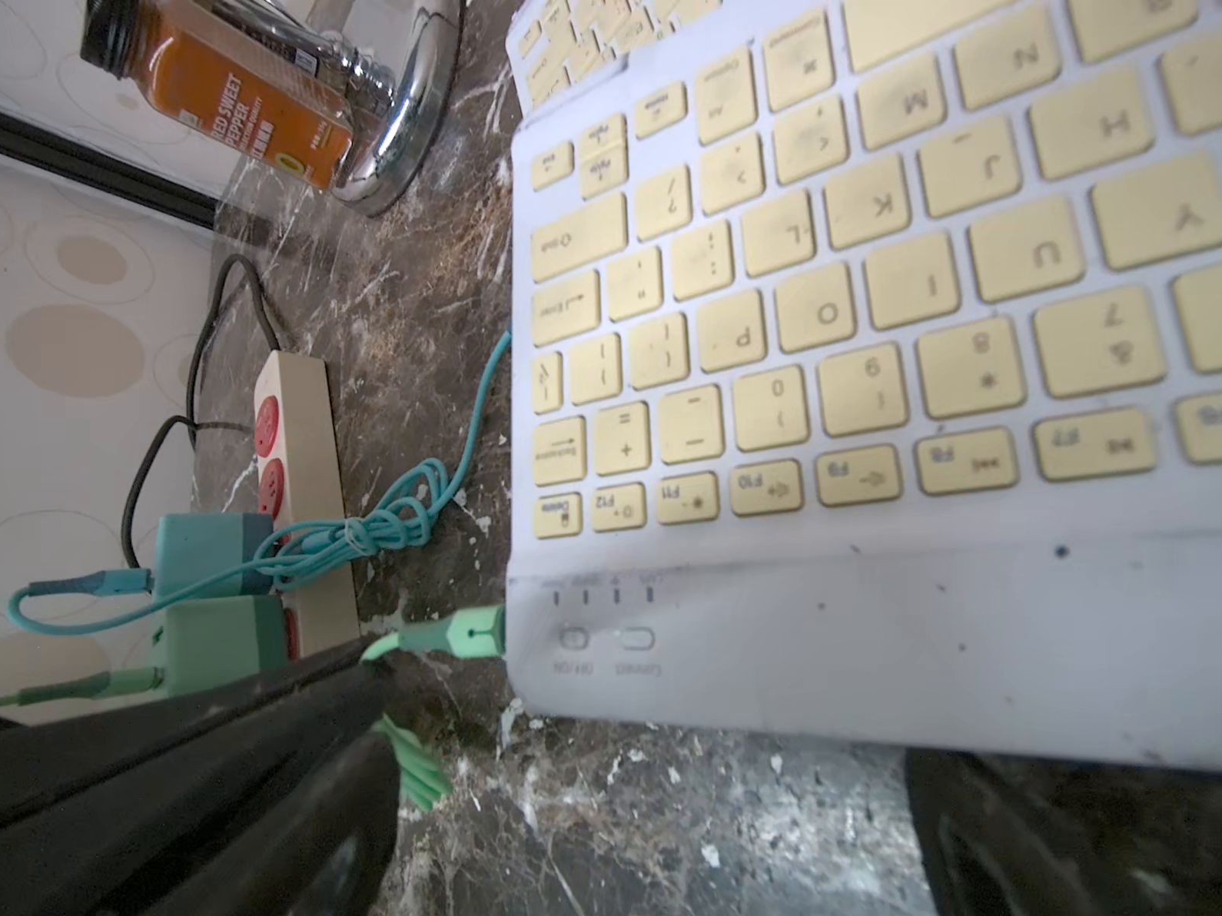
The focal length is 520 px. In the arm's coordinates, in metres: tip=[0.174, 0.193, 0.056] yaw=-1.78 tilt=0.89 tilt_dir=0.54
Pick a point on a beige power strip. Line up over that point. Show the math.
Beige power strip: at (309, 416)
Spot straight below the gripper: (671, 744)
Offset right in the image ≈ -0.306 m
Offset up in the image ≈ 0.107 m
Image right, in the arm's axes = (cos(yaw), sin(yaw)) = (cos(-1.78), sin(-1.78)) = (-0.208, -0.978)
Image up, in the arm's axes = (-sin(yaw), cos(yaw)) = (0.978, -0.208)
Move = offset right · image right + offset up · image up = -0.306 · (-0.208, -0.978) + 0.107 · (0.978, -0.208) = (0.168, 0.277) m
Target = tip + move = (0.174, 0.193) + (0.168, 0.277) = (0.342, 0.470) m
Length of the move = √(0.168² + 0.277²) = 0.324 m
Lined up before moving (within 0.02 m)? 0.324 ≥ 0.02, so no
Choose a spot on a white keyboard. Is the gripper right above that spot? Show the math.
White keyboard: at (956, 623)
Spot straight below the gripper: (671, 744)
Offset right in the image ≈ 0.048 m
Offset up in the image ≈ 0.024 m
Image right, in the arm's axes = (cos(yaw), sin(yaw)) = (cos(-1.78), sin(-1.78)) = (-0.208, -0.978)
Image up, in the arm's axes = (-sin(yaw), cos(yaw)) = (0.978, -0.208)
Move = offset right · image right + offset up · image up = 0.048 · (-0.208, -0.978) + 0.024 · (0.978, -0.208) = (0.013, -0.052) m
Target = tip + move = (0.174, 0.193) + (0.013, -0.052) = (0.187, 0.141) m
Length of the move = √(0.013² + (-0.052)²) = 0.054 m
Lined up (within 0.02 m)? 0.054 ≥ 0.02, so no
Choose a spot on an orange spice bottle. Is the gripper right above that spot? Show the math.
Orange spice bottle: at (237, 104)
Spot straight below the gripper: (671, 744)
Offset right in the image ≈ -0.252 m
Offset up in the image ≈ 0.242 m
Image right, in the arm's axes = (cos(yaw), sin(yaw)) = (cos(-1.78), sin(-1.78)) = (-0.208, -0.978)
Image up, in the arm's axes = (-sin(yaw), cos(yaw)) = (0.978, -0.208)
Move = offset right · image right + offset up · image up = -0.252 · (-0.208, -0.978) + 0.242 · (0.978, -0.208) = (0.289, 0.196) m
Target = tip + move = (0.174, 0.193) + (0.289, 0.196) = (0.463, 0.389) m
Length of the move = √(0.289² + 0.196²) = 0.349 m
Lined up (within 0.02 m)? 0.349 ≥ 0.02, so no
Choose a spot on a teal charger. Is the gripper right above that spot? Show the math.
Teal charger: at (214, 551)
Spot straight below the gripper: (671, 744)
Offset right in the image ≈ -0.272 m
Offset up in the image ≈ 0.029 m
Image right, in the arm's axes = (cos(yaw), sin(yaw)) = (cos(-1.78), sin(-1.78)) = (-0.208, -0.978)
Image up, in the arm's axes = (-sin(yaw), cos(yaw)) = (0.978, -0.208)
Move = offset right · image right + offset up · image up = -0.272 · (-0.208, -0.978) + 0.029 · (0.978, -0.208) = (0.085, 0.260) m
Target = tip + move = (0.174, 0.193) + (0.085, 0.260) = (0.259, 0.453) m
Length of the move = √(0.085² + 0.260²) = 0.274 m
Lined up (within 0.02 m)? 0.274 ≥ 0.02, so no
